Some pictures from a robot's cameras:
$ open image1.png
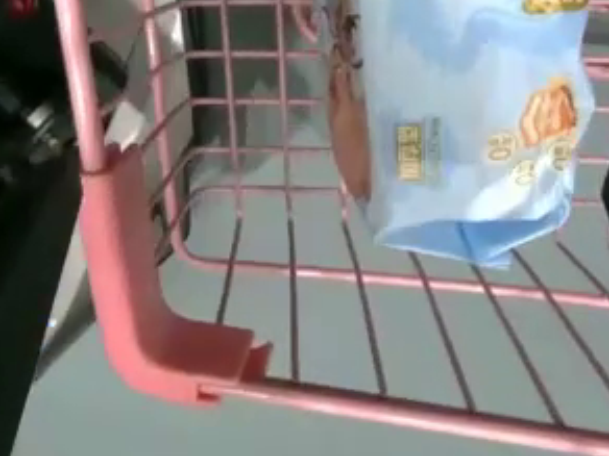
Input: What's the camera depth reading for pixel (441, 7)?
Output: about 0.183 m
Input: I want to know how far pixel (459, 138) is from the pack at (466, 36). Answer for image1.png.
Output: about 0.028 m
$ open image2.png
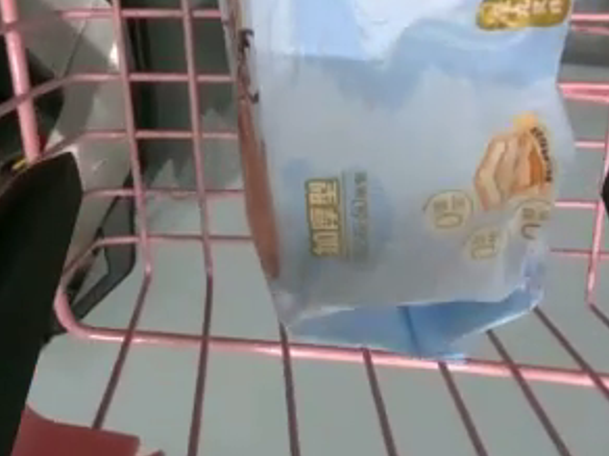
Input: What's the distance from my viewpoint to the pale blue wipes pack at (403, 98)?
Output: about 0.134 m
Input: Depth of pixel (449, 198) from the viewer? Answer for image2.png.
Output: about 0.142 m
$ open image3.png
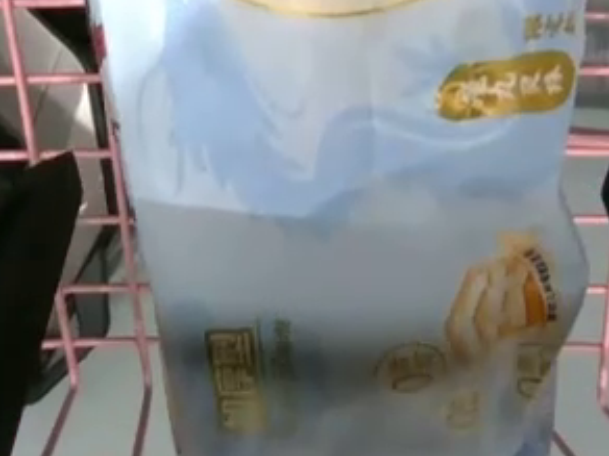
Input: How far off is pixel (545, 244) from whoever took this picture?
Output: about 0.100 m
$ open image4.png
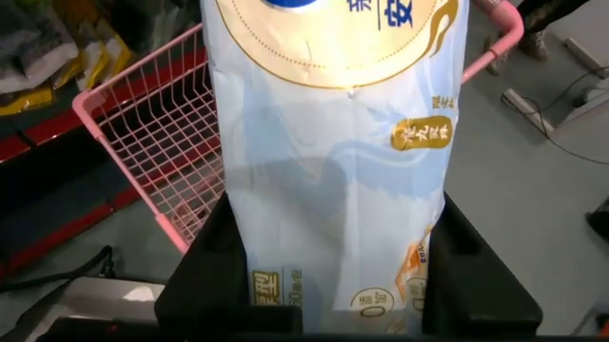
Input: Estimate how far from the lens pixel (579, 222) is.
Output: about 1.459 m
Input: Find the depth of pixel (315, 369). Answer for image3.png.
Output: about 0.099 m
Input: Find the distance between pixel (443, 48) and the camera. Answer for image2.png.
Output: about 0.131 m
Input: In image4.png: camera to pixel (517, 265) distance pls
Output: about 1.339 m
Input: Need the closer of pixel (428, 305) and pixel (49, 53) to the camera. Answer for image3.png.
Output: pixel (428, 305)
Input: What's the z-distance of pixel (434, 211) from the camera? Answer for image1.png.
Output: about 0.204 m
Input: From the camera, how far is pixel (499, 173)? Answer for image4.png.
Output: about 1.465 m
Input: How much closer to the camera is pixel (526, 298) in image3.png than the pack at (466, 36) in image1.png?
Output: 0.083 m
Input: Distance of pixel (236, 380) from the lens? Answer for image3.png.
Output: about 0.102 m
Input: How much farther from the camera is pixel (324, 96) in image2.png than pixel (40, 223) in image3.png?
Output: 0.027 m
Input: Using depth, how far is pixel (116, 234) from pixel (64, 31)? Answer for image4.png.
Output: about 0.658 m
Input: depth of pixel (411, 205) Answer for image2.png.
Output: about 0.143 m
